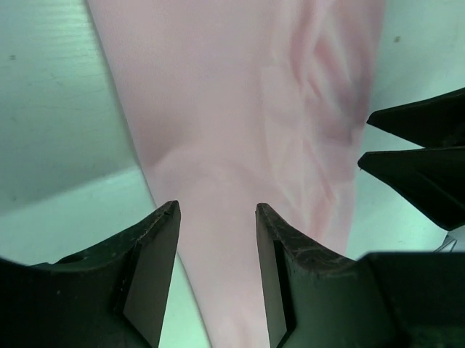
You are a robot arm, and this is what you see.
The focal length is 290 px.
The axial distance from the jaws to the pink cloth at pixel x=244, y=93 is seven centimetres.
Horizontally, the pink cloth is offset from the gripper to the right.
